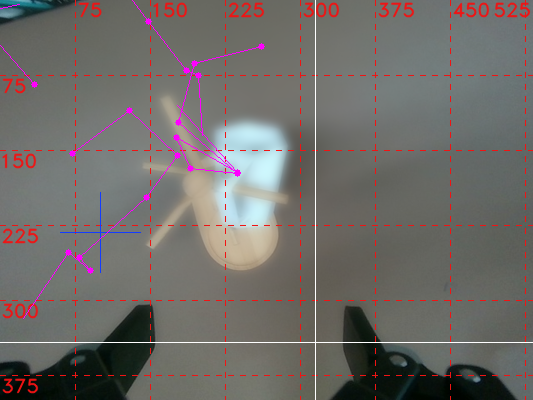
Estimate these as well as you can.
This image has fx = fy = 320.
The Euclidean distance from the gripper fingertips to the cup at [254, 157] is 192 mm.
